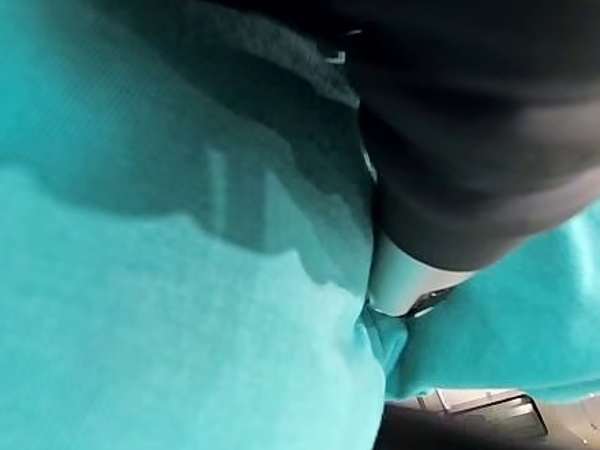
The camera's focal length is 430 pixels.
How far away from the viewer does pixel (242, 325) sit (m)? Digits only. 0.084
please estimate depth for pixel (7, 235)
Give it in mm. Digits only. 72
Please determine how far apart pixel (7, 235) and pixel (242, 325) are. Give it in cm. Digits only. 4.3
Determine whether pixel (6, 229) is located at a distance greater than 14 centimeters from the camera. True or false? False
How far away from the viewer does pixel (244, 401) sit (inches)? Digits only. 3.3
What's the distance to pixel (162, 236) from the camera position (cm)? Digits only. 7.9
